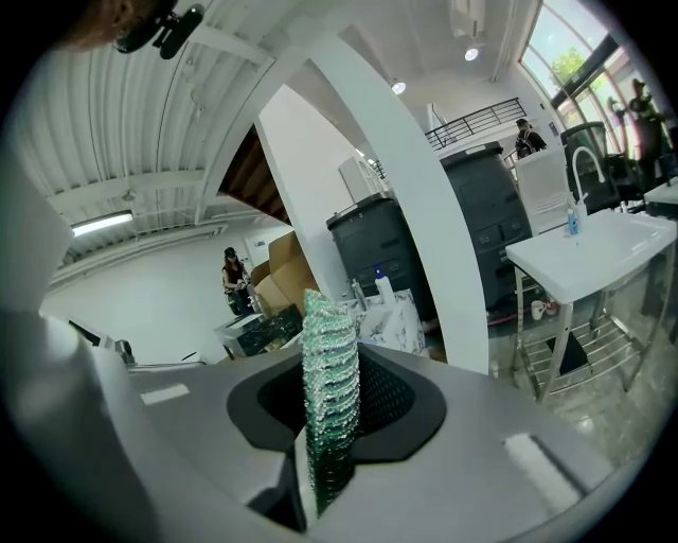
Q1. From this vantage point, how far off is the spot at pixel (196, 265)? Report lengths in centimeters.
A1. 248.7 cm

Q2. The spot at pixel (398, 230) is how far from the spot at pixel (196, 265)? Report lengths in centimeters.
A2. 353.1 cm

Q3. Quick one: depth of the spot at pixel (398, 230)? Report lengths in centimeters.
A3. 93.4 cm

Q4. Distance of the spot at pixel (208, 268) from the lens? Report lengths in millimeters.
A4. 2653 mm

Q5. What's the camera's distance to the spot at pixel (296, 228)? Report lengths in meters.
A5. 1.225 m

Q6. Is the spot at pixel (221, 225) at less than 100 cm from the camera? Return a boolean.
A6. false

